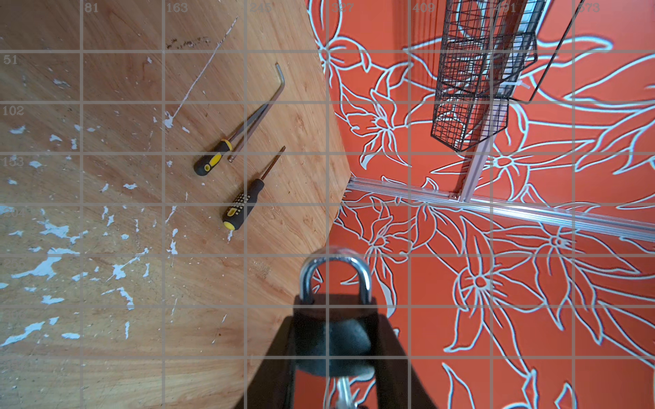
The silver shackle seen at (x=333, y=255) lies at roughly 9 cm from the camera.
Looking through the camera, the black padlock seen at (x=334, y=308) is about 9 cm away.
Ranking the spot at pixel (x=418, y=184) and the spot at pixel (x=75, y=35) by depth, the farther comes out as the spot at pixel (x=418, y=184).
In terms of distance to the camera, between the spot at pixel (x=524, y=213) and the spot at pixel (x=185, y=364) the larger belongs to the spot at pixel (x=524, y=213).
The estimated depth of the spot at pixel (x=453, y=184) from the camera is 75 cm.
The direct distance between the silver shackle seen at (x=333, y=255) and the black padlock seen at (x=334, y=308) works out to 2 cm.
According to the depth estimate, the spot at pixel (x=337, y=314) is 9 cm from the camera.
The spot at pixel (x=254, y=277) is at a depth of 44 cm.
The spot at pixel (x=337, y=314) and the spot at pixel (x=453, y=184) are 78 cm apart.
